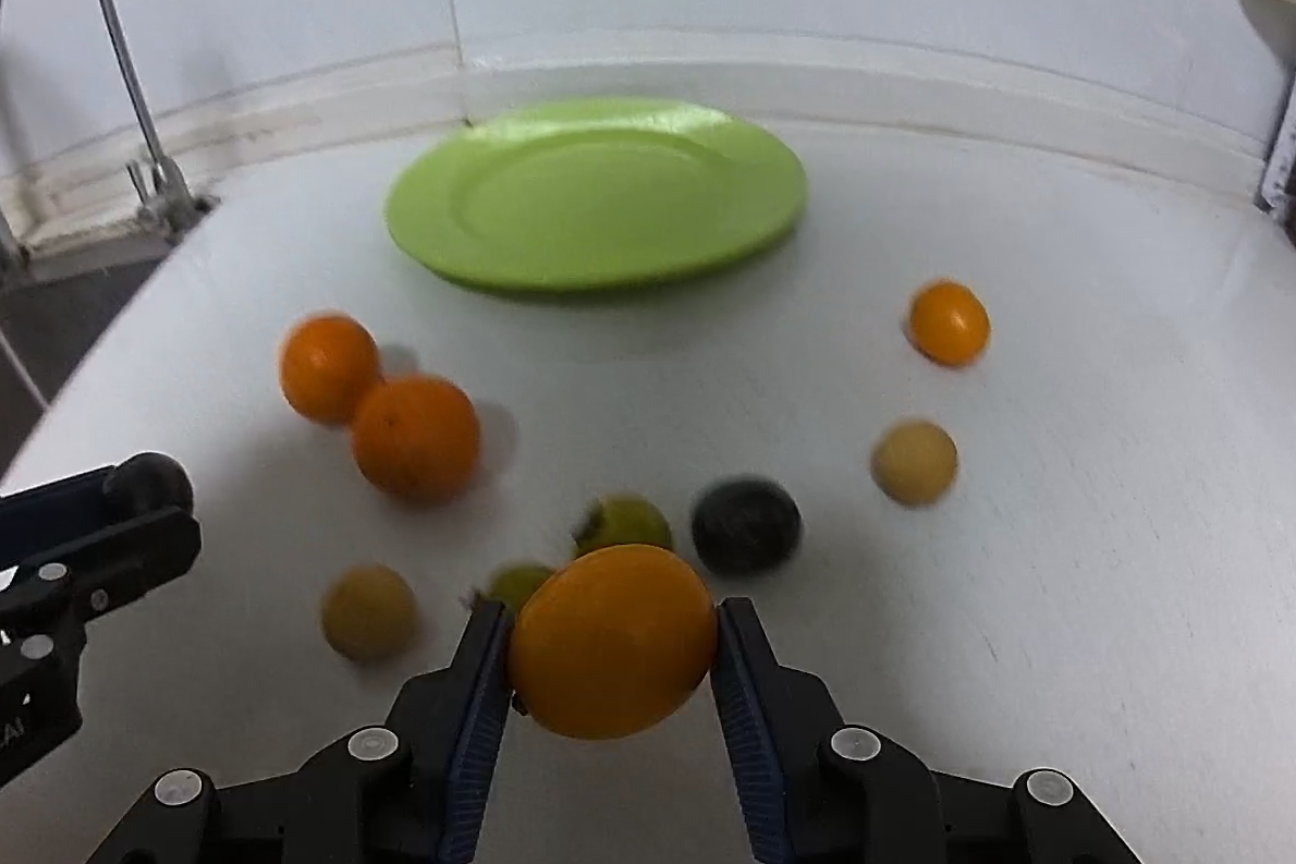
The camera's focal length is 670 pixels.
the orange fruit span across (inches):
1.4
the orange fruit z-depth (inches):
4.0
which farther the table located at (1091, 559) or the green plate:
green plate
